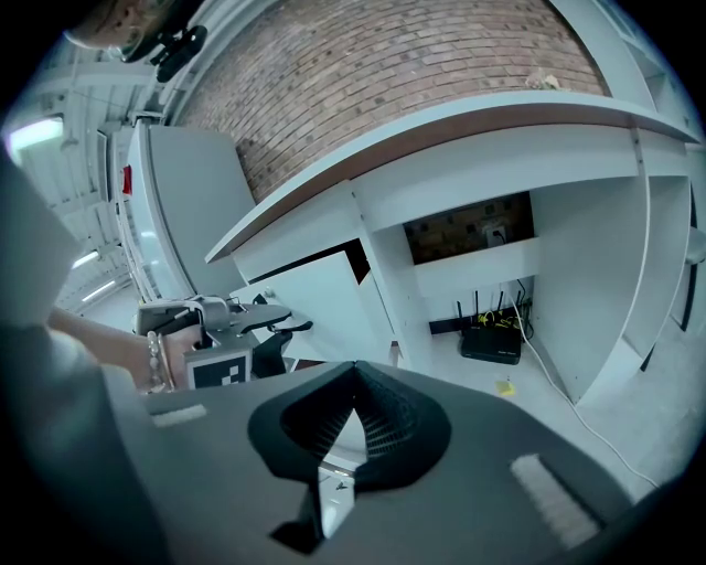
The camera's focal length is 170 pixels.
[INFO] pixel (363, 369) camera distance: 9.3 cm
[INFO] pixel (438, 151) depth from viewpoint: 15.3 cm
[INFO] Euclidean distance pixel (442, 351) to pixel (228, 219): 118.1 cm
[INFO] excess range of pixel (228, 219) relative to pixel (330, 328): 40.9 cm
[INFO] depth of pixel (442, 351): 69.4 cm
[INFO] distance from camera to pixel (308, 131): 62.0 cm
